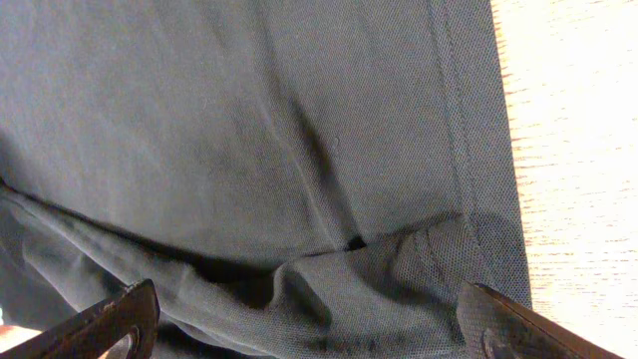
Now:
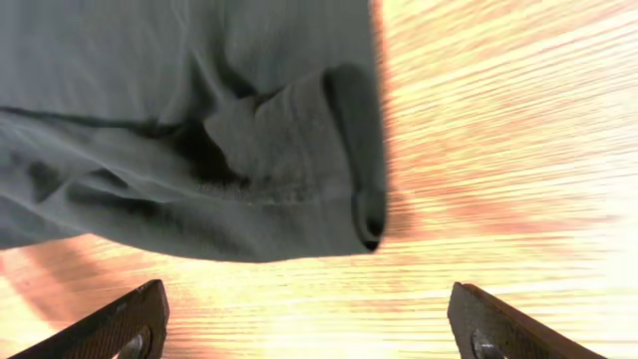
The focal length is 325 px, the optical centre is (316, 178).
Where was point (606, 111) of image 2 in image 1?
out of view
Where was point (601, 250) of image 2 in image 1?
out of view
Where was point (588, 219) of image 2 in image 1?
out of view
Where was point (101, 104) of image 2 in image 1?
[157, 186]
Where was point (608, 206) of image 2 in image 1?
out of view
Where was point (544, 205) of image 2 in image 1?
out of view
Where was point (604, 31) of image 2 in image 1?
out of view
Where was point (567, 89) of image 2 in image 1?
out of view
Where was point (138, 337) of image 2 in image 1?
on the gripper
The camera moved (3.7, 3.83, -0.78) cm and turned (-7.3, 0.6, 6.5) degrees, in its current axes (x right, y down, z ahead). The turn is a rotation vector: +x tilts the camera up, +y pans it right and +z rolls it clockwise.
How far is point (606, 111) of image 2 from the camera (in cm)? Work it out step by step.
Same point in image 1: out of view, so can't triangulate
Estimated depth ~ 10.7 cm
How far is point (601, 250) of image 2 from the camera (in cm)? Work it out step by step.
Same point in image 1: out of view, so can't triangulate
Estimated depth ~ 12.1 cm
